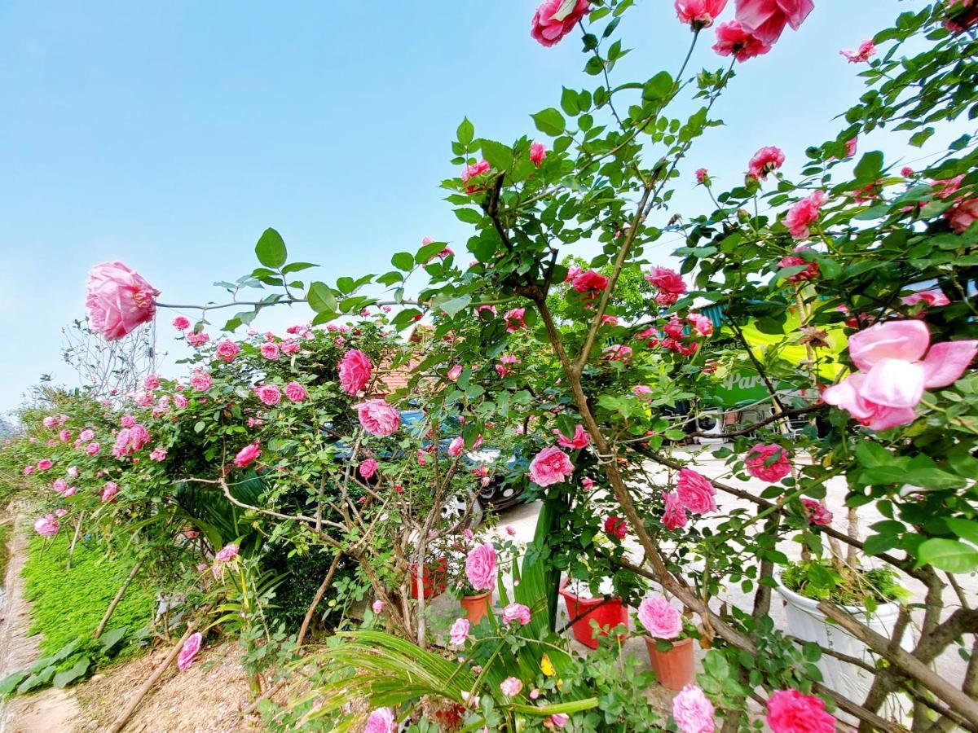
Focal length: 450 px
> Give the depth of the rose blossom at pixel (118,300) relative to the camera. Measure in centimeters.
About 56.5 centimeters from the camera.
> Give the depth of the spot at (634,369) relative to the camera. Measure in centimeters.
About 77.4 centimeters from the camera.
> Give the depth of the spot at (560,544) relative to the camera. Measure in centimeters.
About 83.6 centimeters from the camera.
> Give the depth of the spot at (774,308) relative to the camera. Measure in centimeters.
About 66.4 centimeters from the camera.
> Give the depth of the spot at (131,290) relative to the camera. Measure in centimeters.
About 57.3 centimeters from the camera.
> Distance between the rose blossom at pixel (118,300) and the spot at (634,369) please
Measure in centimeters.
approx 75.3 centimeters
